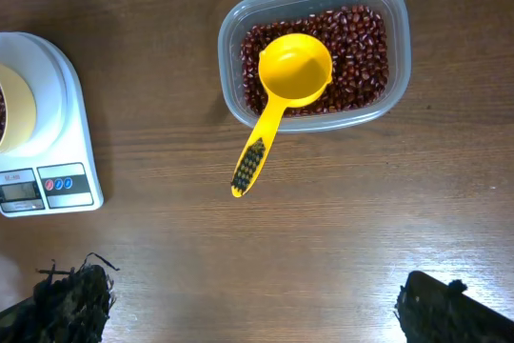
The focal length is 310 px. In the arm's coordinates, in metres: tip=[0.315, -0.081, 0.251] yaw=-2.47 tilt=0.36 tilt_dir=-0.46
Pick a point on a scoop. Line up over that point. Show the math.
Scoop: pixel (291, 69)
Where the gripper would land: (296, 179)
Offset right in the picture ~ -0.003 m
Offset up in the picture ~ 0.109 m
Picture right, in the arm's axes = (cos(yaw), sin(yaw)) = (cos(-2.47), sin(-2.47)) = (-0.783, -0.622)
Picture up, in the arm's axes = (-sin(yaw), cos(yaw)) = (0.622, -0.783)
Move = offset right * picture right + offset up * picture up = -0.003 * (-0.783, -0.622) + 0.109 * (0.622, -0.783) = (0.070, -0.083) m
Goal = tip + move = (0.315, -0.081) + (0.070, -0.083) = (0.385, -0.164) m
Distance to move = sqrt(0.070**2 + (-0.083)**2) = 0.109 m
Lined up before moving (within 0.02 m)? 0.109 >= 0.02, so no
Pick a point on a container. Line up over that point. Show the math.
Container: pixel (232, 95)
Where the gripper would land: (296, 179)
Offset right in the picture ~ -0.056 m
Offset up in the picture ~ 0.084 m
Picture right, in the arm's axes = (cos(yaw), sin(yaw)) = (cos(-2.47), sin(-2.47)) = (-0.783, -0.622)
Picture up, in the arm's axes = (-sin(yaw), cos(yaw)) = (0.622, -0.783)
Move = offset right * picture right + offset up * picture up = -0.056 * (-0.783, -0.622) + 0.084 * (0.622, -0.783) = (0.096, -0.031) m
Goal = tip + move = (0.315, -0.081) + (0.096, -0.031) = (0.411, -0.112) m
Distance to move = sqrt(0.096**2 + (-0.031)**2) = 0.101 m
Lined up before moving (within 0.02 m)? 0.101 >= 0.02, so no
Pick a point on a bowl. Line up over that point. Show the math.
Bowl: pixel (15, 105)
Where the gripper would land: (296, 179)
Offset right in the picture ~ -0.289 m
Offset up in the picture ~ 0.079 m
Picture right, in the arm's axes = (cos(yaw), sin(yaw)) = (cos(-2.47), sin(-2.47)) = (-0.783, -0.622)
Picture up, in the arm's axes = (-sin(yaw), cos(yaw)) = (0.622, -0.783)
Move = offset right * picture right + offset up * picture up = -0.289 * (-0.783, -0.622) + 0.079 * (0.622, -0.783) = (0.275, 0.118) m
Goal = tip + move = (0.315, -0.081) + (0.275, 0.118) = (0.590, 0.037) m
Distance to move = sqrt(0.275**2 + 0.118**2) = 0.299 m
Lined up before moving (within 0.02 m)? 0.299 >= 0.02, so no
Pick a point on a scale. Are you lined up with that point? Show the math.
Scale: pixel (46, 142)
Where the gripper would land: (296, 179)
Offset right in the picture ~ -0.294 m
Offset up in the picture ~ 0.040 m
Picture right, in the arm's axes = (cos(yaw), sin(yaw)) = (cos(-2.47), sin(-2.47)) = (-0.783, -0.622)
Picture up, in the arm's axes = (-sin(yaw), cos(yaw)) = (0.622, -0.783)
Move = offset right * picture right + offset up * picture up = -0.294 * (-0.783, -0.622) + 0.040 * (0.622, -0.783) = (0.255, 0.152) m
Goal = tip + move = (0.315, -0.081) + (0.255, 0.152) = (0.570, 0.071) m
Distance to move = sqrt(0.255**2 + 0.152**2) = 0.297 m
Lined up (within 0.02 m)? 0.297 >= 0.02, so no
